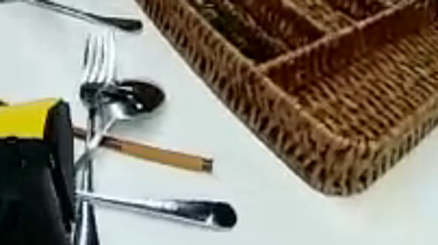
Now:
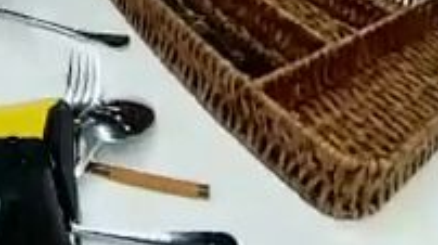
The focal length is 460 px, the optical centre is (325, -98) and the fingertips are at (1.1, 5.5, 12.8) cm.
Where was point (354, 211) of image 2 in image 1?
[343, 188]
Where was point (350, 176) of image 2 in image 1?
[340, 156]
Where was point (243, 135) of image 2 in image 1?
[246, 115]
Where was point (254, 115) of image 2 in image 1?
[257, 98]
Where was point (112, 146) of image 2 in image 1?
[124, 122]
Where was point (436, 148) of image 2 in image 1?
[424, 135]
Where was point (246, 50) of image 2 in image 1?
[251, 38]
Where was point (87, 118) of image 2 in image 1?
[102, 97]
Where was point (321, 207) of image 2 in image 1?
[314, 183]
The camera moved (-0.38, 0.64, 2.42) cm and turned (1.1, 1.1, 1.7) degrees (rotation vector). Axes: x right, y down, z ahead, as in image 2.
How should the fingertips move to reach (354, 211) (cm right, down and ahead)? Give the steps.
In image 1: (343, 188)
Lens distortion: too large to triangulate
Depth by eye: about 21.7 cm
Right of the camera: about 1.6 cm
Down from the camera: about 17.5 cm
Offset = (right, down, depth) - fingertips = (1.6, 17.5, 21.7) - (1.1, 5.5, 12.8) = (0.5, 12.0, 8.9) cm
Would the fingertips close on that exact spot? no
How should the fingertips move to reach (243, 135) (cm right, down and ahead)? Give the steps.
In image 1: (246, 115)
Lens distortion: too large to triangulate
Depth by eye: about 26.4 cm
Right of the camera: about -5.2 cm
Down from the camera: about 14.9 cm
Offset = (right, down, depth) - fingertips = (-5.2, 14.9, 26.4) - (1.1, 5.5, 12.8) = (-6.3, 9.4, 13.6) cm
Would the fingertips close on that exact spot? no
